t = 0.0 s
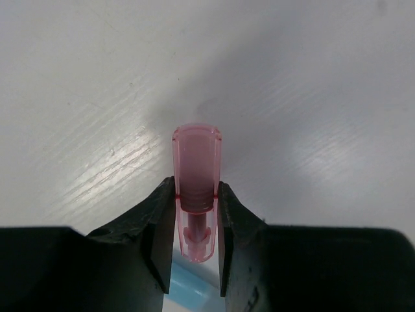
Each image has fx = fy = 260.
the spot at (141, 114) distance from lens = 16 cm
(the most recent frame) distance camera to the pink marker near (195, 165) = 13 cm
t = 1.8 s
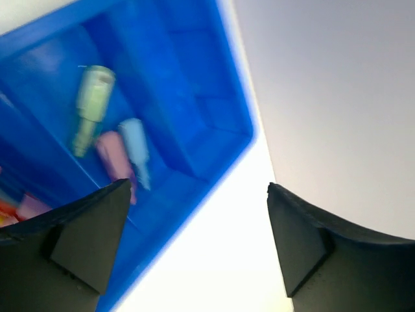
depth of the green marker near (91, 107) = 22 cm
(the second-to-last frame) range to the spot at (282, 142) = 17 cm
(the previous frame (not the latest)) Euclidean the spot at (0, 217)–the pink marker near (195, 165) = 15 cm
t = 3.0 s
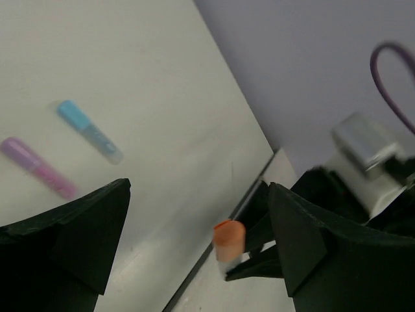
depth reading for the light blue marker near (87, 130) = 38 cm
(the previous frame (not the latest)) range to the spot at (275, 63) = 37 cm
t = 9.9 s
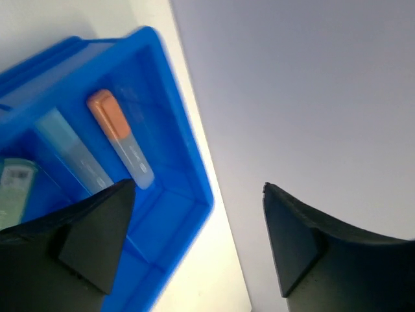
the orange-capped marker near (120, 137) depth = 24 cm
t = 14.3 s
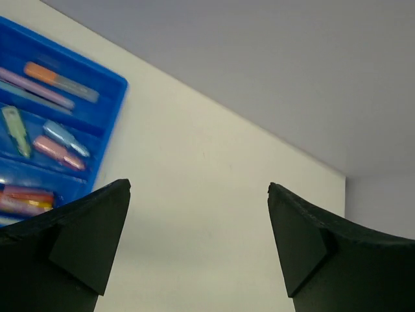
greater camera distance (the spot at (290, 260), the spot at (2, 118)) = the spot at (2, 118)
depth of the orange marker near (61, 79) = 44 cm
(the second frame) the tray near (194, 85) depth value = 30 cm
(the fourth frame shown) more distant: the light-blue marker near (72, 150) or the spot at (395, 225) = the spot at (395, 225)
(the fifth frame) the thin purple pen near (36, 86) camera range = 41 cm
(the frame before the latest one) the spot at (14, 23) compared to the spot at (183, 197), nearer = the spot at (14, 23)
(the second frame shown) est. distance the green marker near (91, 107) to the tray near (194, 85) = 13 cm
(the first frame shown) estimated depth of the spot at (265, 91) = 16 cm
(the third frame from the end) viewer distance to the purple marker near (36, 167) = 31 cm
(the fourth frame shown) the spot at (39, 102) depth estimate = 11 cm
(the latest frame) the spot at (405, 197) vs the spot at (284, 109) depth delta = 17 cm
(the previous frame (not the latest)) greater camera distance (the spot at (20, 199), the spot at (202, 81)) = the spot at (202, 81)
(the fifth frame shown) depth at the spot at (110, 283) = 44 cm
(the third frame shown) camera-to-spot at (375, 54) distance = 60 cm
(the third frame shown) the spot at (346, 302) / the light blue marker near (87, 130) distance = 38 cm
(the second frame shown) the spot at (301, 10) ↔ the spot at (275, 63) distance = 8 cm
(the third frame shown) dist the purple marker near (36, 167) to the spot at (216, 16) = 65 cm
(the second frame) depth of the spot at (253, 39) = 36 cm
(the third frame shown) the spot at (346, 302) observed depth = 7 cm
